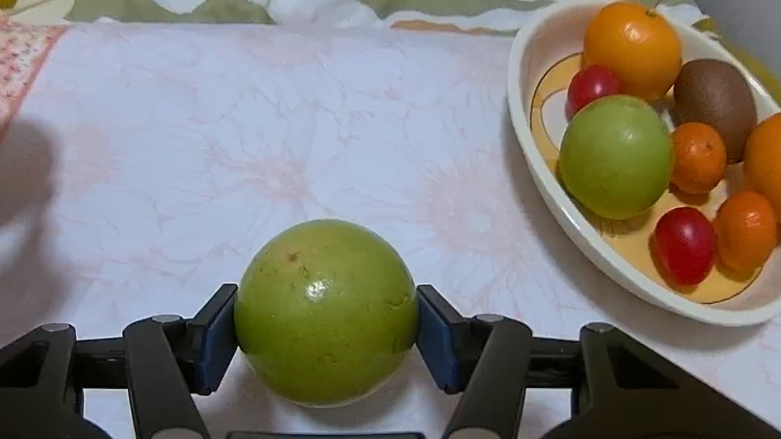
Using a heat-style depth colormap where near is light and far is dark, would the green apple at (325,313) or the kiwi be the lighter patch? Answer the kiwi or the green apple. -> The green apple
A caption banner slides in from one edge of the photo. From which edge, top or bottom, must it come to cover the kiwi before the green apple? -> Top
Suppose a radar at the camera lens pinged once. Would the echo off the kiwi arrive before the echo off the green apple? -> No
Drawing a vertical divider line midway between the kiwi and the green apple, which side of it is the green apple on, right or left? -> Left
In image pixel coordinates, with x growing rightward, does the green apple have a smaller x value than the kiwi? -> Yes
